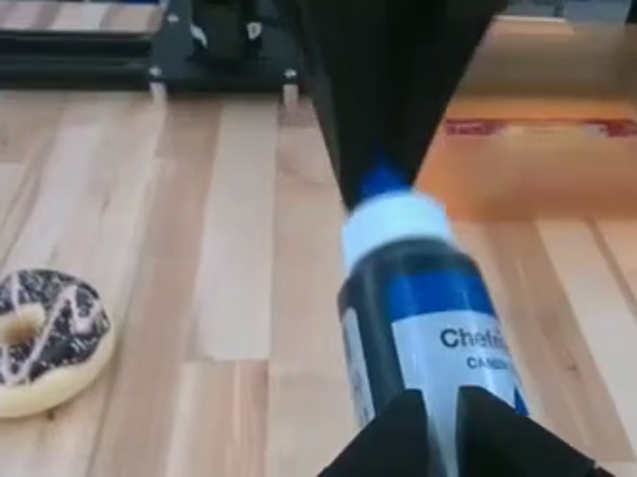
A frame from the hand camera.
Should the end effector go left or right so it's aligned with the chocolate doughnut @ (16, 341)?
left
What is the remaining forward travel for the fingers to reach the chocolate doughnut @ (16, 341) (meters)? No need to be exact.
0.17 meters
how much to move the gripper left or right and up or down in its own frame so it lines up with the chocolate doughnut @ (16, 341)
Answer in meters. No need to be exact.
left: 0.19 meters; down: 0.06 meters
